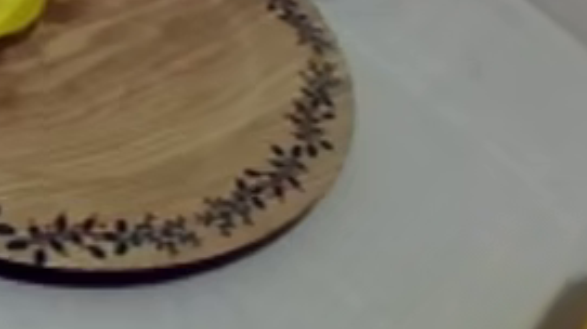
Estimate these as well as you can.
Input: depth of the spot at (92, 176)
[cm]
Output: About 34.3 centimetres.
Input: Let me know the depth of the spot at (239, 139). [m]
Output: Approximately 0.390 metres.
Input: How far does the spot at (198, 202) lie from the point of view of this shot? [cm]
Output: The depth is 34.9 centimetres.
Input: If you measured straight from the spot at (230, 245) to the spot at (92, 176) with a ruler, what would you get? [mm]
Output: Around 65 millimetres.
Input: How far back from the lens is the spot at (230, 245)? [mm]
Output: About 335 millimetres from the camera.
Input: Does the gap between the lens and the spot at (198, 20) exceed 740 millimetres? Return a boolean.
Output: false
